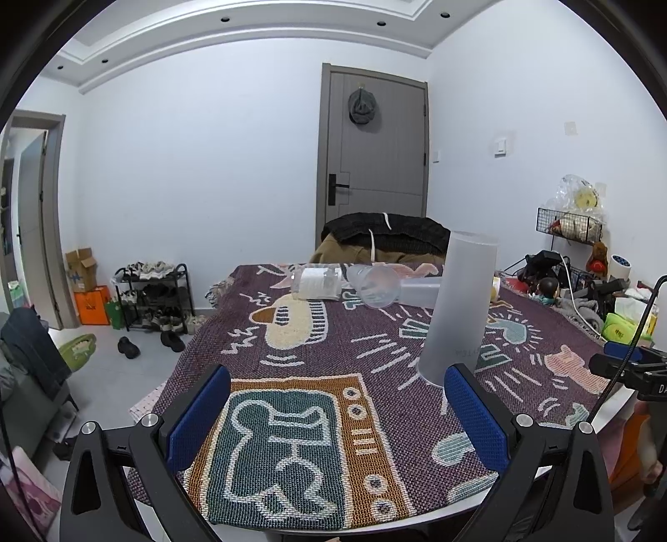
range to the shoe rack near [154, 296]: 1.60 meters
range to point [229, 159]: 1.56 meters
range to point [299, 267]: 0.65 meters
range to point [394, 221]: 0.94 meters
